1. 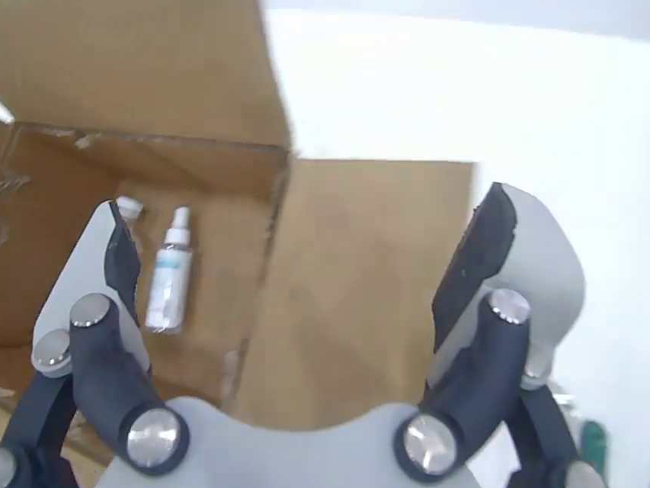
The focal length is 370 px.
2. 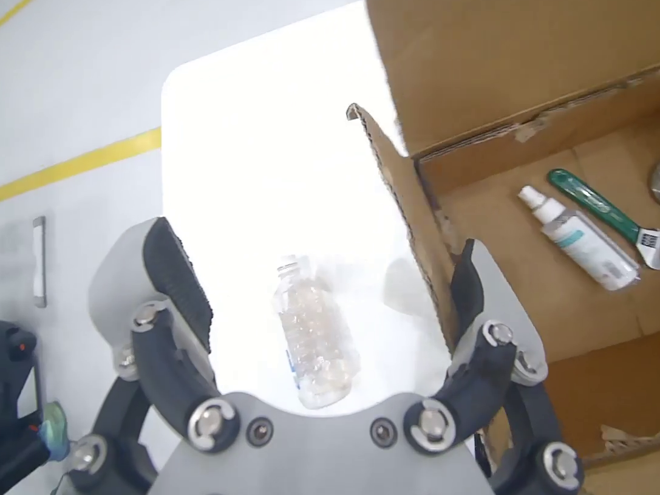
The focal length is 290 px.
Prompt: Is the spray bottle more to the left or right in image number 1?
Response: Left.

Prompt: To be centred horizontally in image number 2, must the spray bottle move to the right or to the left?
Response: Left.

